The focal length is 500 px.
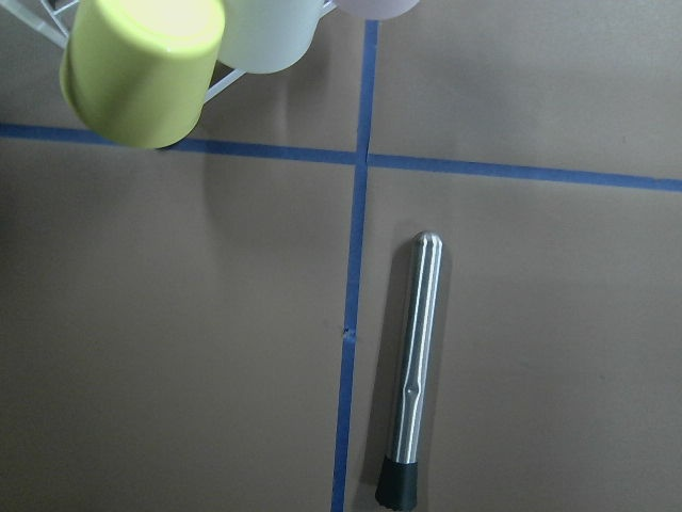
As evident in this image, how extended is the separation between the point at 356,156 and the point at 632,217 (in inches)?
8.86

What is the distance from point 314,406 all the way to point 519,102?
0.28m

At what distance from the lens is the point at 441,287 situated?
0.38 meters

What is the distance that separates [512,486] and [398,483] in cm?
10.3

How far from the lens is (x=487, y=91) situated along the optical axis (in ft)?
1.24

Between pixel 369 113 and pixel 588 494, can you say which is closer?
pixel 369 113

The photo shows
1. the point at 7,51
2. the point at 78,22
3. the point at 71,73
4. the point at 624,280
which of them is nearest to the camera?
the point at 78,22

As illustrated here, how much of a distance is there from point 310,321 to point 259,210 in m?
0.09

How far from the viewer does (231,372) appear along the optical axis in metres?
0.38

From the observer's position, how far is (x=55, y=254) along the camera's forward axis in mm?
360

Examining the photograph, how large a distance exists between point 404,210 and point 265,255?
0.11m

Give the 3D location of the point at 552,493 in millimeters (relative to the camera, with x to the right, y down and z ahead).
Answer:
(172, 191, 403)

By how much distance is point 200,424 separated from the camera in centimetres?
37.6

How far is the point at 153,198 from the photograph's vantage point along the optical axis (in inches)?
14.30

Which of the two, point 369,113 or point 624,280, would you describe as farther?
point 624,280

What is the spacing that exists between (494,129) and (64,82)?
28.9cm

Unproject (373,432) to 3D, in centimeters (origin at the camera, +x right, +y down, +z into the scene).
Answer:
(2.5, 13.6, 38.8)

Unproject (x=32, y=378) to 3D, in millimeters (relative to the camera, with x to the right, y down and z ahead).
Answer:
(-228, 88, 364)

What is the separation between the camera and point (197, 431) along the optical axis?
37.7cm

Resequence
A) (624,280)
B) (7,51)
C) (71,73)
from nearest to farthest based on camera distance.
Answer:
(71,73), (7,51), (624,280)

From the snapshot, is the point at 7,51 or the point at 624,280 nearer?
the point at 7,51

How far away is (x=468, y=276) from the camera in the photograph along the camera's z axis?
1.265 feet

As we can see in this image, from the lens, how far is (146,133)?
0.868ft
